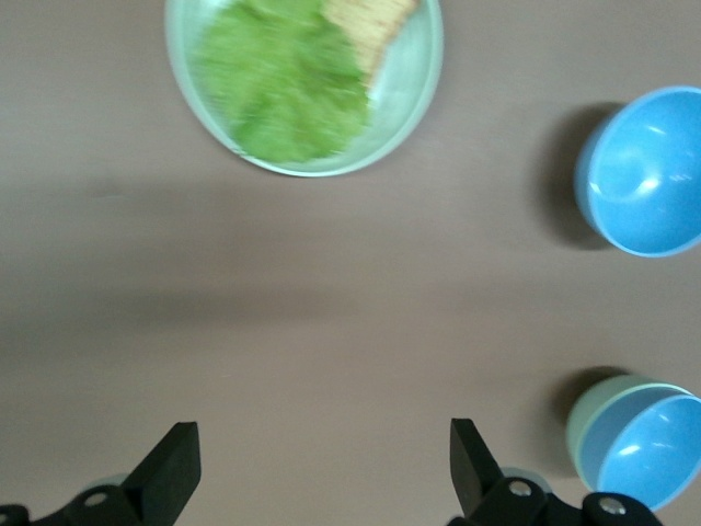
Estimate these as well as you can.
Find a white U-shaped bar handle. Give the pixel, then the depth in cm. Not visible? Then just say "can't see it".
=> can't see it
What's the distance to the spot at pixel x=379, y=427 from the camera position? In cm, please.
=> 43.5cm
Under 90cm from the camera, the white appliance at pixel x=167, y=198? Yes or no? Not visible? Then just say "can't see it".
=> can't see it
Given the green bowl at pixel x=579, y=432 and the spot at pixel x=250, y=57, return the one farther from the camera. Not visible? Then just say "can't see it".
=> the green bowl at pixel x=579, y=432
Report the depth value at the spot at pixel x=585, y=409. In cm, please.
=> 40.7cm
